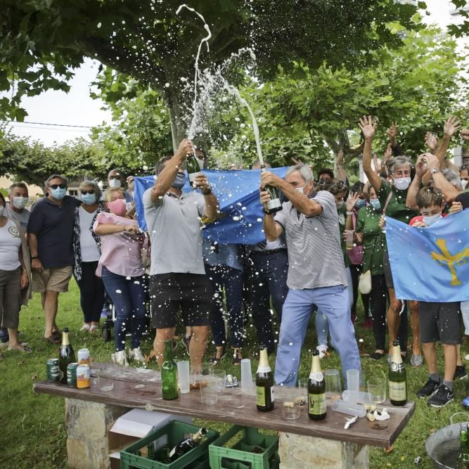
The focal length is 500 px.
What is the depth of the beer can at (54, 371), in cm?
388.7
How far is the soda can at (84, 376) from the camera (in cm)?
371.9
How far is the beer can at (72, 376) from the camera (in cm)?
378.3
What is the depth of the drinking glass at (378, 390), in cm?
327.1
